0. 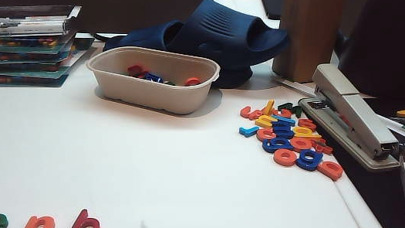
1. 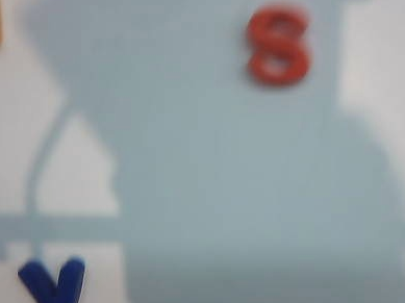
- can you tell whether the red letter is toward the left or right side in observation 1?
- Right.
